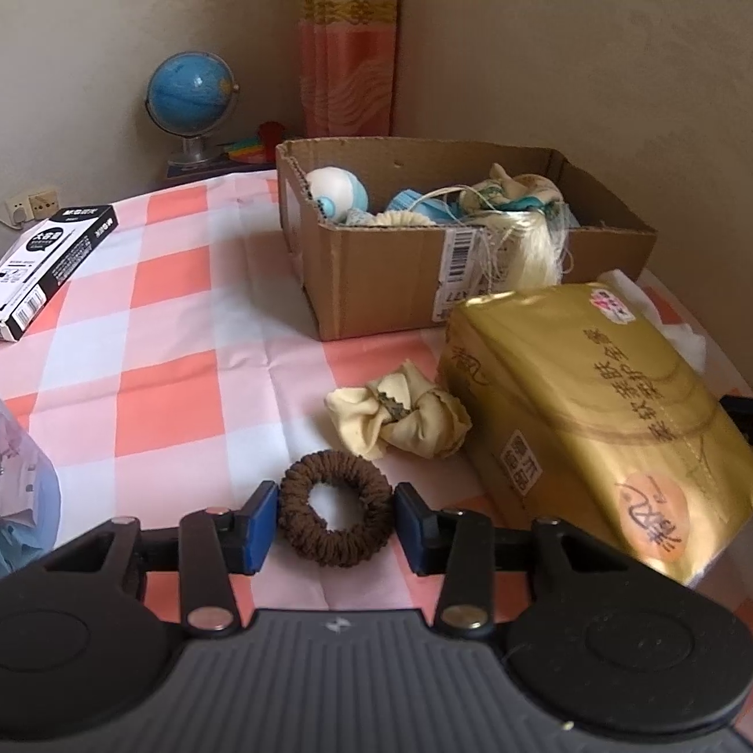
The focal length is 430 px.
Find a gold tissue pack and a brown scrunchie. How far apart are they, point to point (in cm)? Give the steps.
Gold tissue pack: pixel (598, 430), depth: about 11.8 cm
Brown scrunchie: pixel (331, 466), depth: about 15.4 cm
Gap across the image: about 8.6 cm
Depth gap = 15.4 - 11.8 = 3.6 cm
Distance = sqrt(gap across the image^2 + depth gap^2) = sqrt(8.6^2 + 3.6^2) = 9.3 cm
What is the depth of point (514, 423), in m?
0.142
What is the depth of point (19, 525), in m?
0.131
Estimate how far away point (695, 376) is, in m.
0.137
